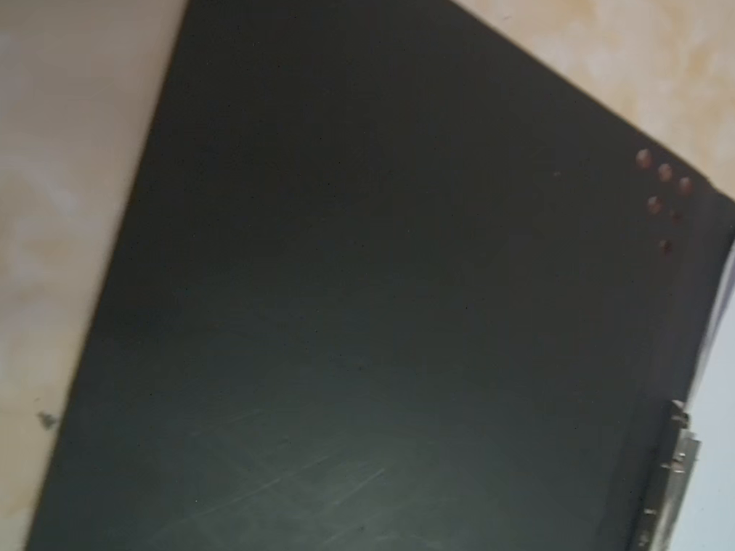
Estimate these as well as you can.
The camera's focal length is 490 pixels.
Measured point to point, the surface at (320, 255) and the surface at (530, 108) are 10cm apart.
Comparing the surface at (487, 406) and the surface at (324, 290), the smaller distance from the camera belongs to the surface at (324, 290).
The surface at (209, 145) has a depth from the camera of 15cm.
